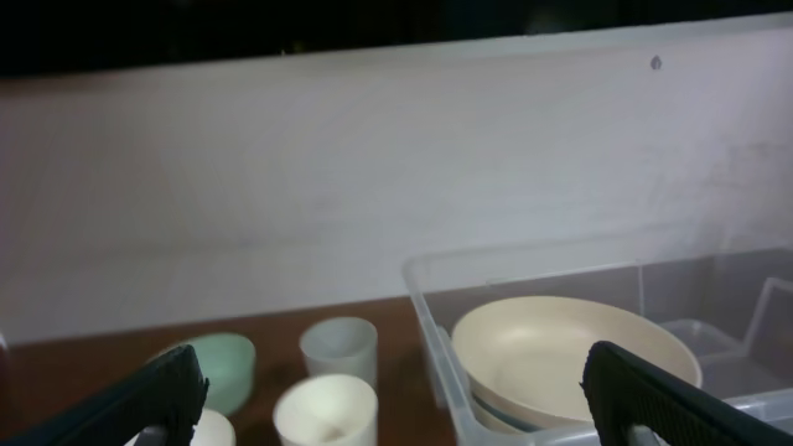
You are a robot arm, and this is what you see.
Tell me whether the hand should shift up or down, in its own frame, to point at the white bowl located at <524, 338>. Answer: Go down.
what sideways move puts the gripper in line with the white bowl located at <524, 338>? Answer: Should be 141 mm to the right.
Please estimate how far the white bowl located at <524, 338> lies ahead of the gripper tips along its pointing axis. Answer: About 274 mm.
